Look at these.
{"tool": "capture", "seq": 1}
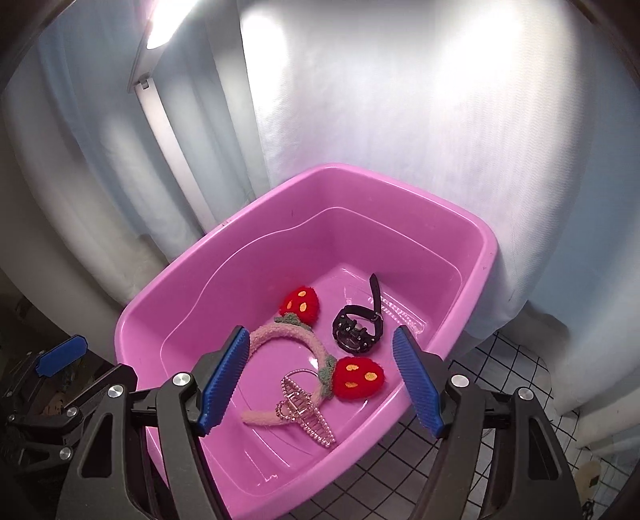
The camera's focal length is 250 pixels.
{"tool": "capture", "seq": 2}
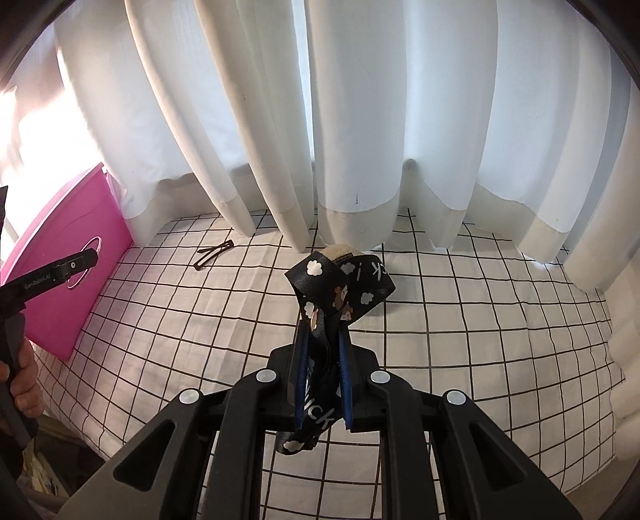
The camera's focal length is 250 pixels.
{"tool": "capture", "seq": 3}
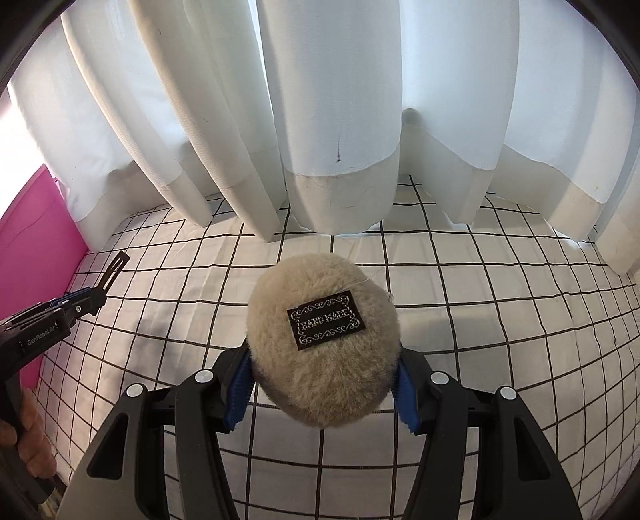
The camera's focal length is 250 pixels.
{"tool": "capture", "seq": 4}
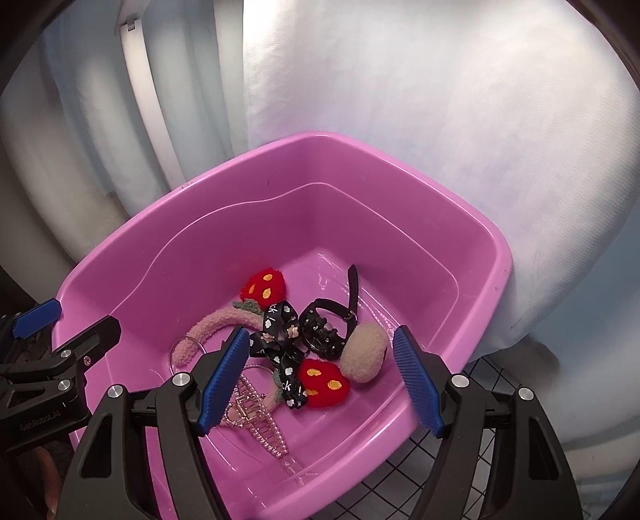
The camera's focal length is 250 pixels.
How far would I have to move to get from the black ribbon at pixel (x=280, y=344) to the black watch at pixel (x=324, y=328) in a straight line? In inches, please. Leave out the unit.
1.9
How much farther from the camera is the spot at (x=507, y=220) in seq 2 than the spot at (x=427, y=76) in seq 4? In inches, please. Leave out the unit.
5.6
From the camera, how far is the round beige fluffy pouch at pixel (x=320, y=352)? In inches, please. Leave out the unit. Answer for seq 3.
3.1
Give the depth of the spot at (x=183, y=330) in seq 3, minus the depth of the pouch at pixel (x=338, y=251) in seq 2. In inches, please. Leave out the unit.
2.2
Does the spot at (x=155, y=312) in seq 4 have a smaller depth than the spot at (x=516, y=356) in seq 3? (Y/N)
N
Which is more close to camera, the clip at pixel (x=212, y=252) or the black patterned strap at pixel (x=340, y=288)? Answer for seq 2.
black patterned strap
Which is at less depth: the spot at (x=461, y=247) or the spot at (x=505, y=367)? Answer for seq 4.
spot at (x=461, y=247)
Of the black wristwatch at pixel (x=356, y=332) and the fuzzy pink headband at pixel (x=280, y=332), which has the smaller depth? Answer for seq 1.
black wristwatch
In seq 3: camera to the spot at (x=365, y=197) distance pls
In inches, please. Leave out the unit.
7.6
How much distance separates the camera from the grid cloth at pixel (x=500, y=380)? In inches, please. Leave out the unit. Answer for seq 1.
10.3
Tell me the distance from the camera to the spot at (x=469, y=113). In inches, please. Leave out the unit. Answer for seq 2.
6.6
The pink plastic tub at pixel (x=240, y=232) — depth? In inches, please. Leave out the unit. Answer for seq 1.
10.9
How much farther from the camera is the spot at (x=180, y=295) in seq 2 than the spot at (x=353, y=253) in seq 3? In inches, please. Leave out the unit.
3.5
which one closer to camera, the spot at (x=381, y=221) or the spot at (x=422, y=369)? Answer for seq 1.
spot at (x=422, y=369)
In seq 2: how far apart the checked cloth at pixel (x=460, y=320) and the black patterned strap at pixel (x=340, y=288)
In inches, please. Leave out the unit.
8.1
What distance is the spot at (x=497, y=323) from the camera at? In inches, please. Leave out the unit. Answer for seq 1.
8.6
